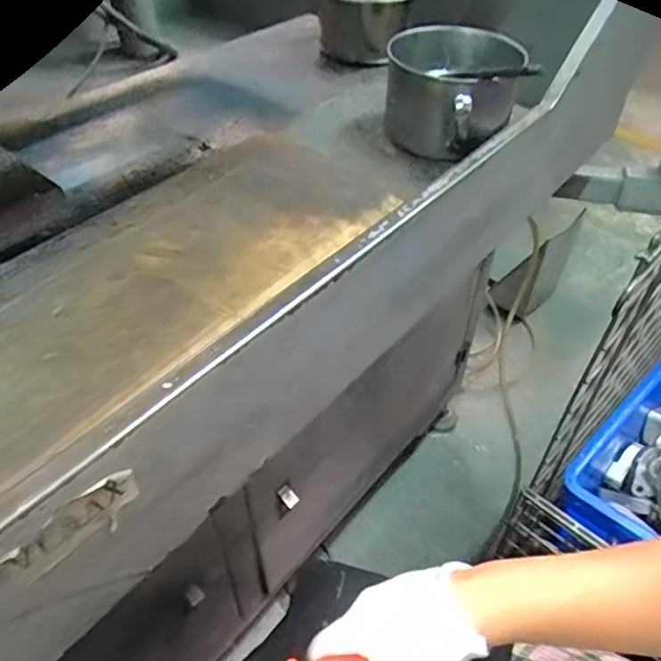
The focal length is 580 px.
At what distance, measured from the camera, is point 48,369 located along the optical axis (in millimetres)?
370

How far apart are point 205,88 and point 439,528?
0.925 meters

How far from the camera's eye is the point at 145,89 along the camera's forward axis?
0.722m

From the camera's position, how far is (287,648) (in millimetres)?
545

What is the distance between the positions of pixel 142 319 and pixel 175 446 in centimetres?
9.6

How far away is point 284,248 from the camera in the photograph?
1.472 feet

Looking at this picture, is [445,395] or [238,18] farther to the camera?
[238,18]

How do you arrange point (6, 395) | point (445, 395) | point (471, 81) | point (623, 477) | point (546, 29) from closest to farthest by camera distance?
1. point (6, 395)
2. point (471, 81)
3. point (546, 29)
4. point (623, 477)
5. point (445, 395)

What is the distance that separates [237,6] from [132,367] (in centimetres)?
151.7

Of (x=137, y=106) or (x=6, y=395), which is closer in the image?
(x=6, y=395)

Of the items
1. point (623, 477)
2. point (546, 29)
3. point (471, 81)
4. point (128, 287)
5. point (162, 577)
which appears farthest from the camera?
point (623, 477)

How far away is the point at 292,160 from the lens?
53.2 cm

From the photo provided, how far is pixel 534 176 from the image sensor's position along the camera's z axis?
1.145 meters

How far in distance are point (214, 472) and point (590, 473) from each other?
2.185ft

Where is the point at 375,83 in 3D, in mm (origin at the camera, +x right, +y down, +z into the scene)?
(54, -295, 689)

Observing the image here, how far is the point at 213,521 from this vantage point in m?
0.686

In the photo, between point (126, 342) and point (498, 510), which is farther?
point (498, 510)

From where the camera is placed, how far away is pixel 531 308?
174.3cm

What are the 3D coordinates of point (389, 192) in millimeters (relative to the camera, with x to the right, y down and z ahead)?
(53, -124, 518)

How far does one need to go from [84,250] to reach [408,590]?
1.114 feet

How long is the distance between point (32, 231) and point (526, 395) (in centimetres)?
130.9

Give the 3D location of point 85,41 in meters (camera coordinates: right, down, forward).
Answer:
(-0.427, -0.503, 1.003)

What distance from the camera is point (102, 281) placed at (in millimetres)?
420
